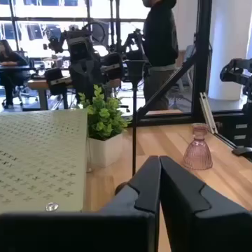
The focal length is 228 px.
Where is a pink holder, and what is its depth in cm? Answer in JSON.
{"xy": [197, 148], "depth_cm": 51.4}
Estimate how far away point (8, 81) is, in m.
3.552
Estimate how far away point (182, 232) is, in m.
0.069
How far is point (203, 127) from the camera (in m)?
0.499
